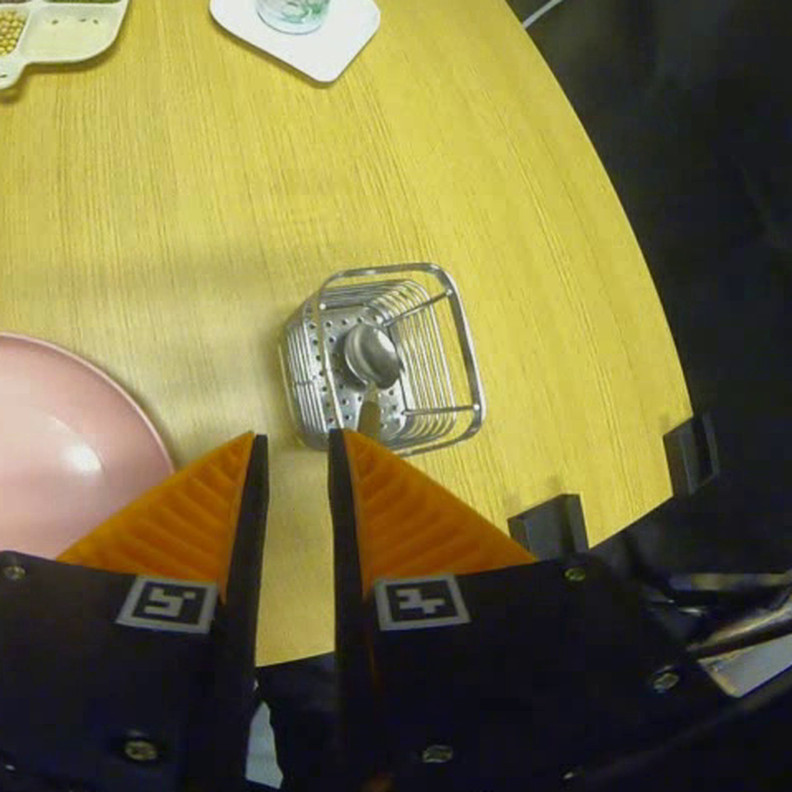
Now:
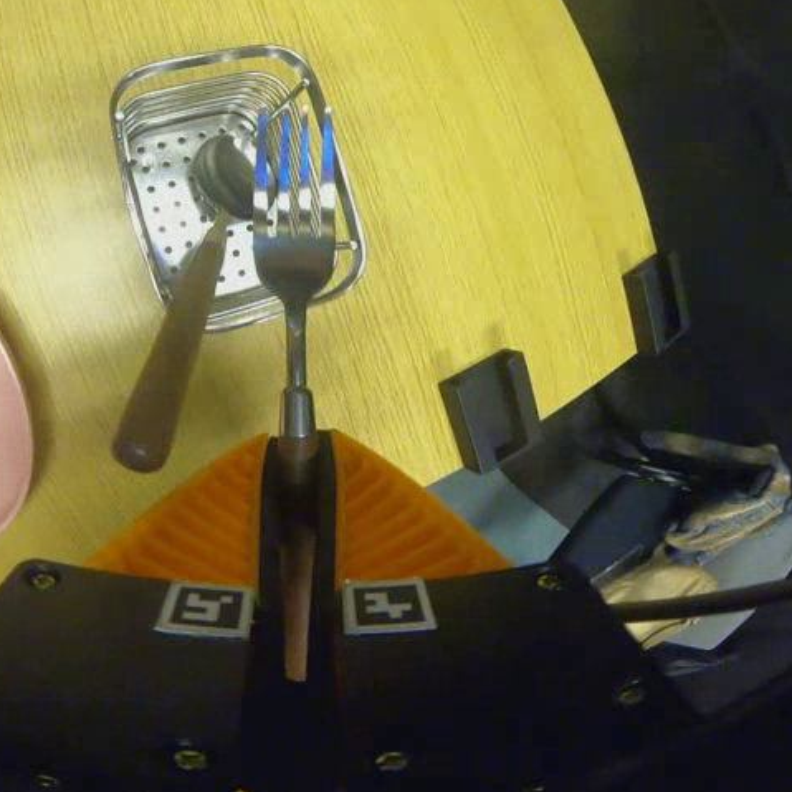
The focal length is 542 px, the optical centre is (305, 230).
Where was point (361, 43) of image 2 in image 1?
[464, 248]
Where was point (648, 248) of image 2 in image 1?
[686, 413]
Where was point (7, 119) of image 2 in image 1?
[182, 285]
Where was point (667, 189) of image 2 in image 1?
[702, 360]
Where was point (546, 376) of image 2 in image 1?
[595, 513]
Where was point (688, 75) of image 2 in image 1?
[724, 254]
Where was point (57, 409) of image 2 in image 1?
hidden
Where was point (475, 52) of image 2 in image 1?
[550, 254]
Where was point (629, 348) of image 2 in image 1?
[665, 491]
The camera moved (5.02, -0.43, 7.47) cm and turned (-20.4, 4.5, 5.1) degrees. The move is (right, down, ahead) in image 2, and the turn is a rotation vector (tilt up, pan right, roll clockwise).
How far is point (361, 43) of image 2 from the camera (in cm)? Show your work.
In image 1: (464, 248)
Lens distortion: too large to triangulate
Estimated depth ≈ 31.3 cm
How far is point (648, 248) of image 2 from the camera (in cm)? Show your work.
In image 1: (686, 413)
Lens distortion: too large to triangulate
Estimated depth ≈ 37.0 cm
